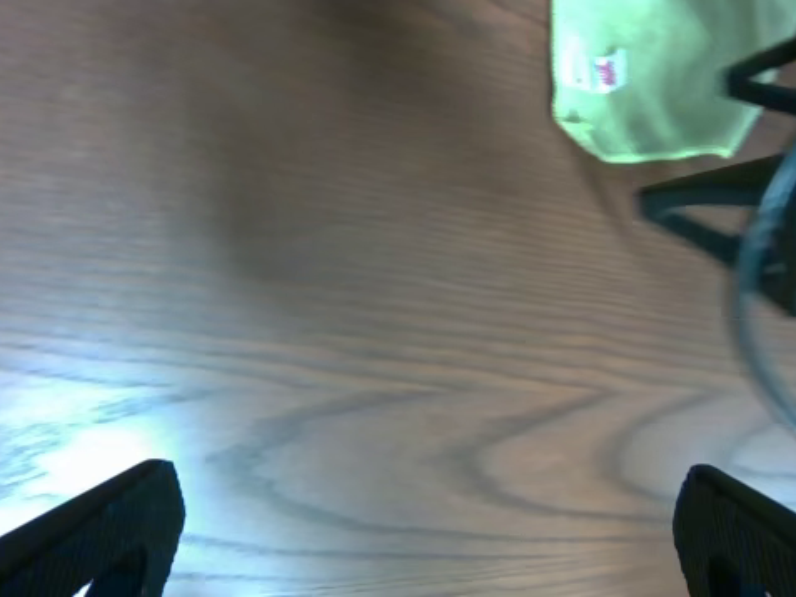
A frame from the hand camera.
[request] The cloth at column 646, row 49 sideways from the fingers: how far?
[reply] Right by 13.0 centimeters
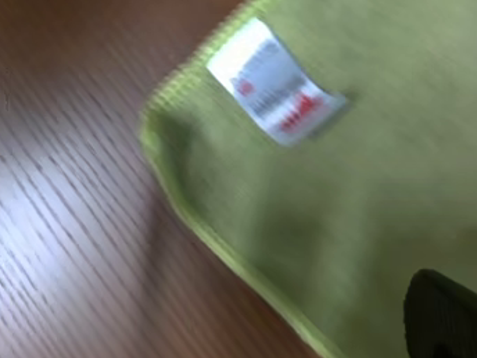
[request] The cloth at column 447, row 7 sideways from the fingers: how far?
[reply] Right by 7.4 centimeters
